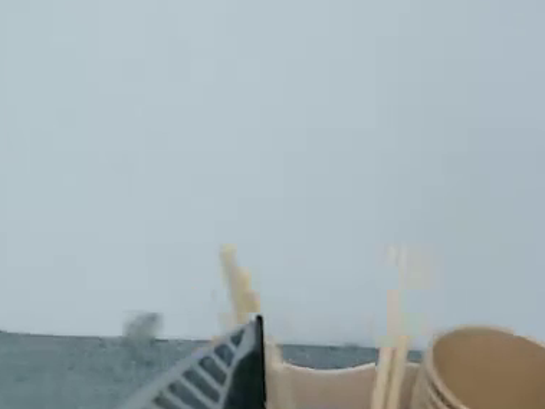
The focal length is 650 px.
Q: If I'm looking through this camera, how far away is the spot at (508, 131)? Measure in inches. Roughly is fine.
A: Around 19 inches
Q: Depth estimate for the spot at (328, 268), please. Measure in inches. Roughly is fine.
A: Around 21 inches
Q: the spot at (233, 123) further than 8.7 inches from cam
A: Yes
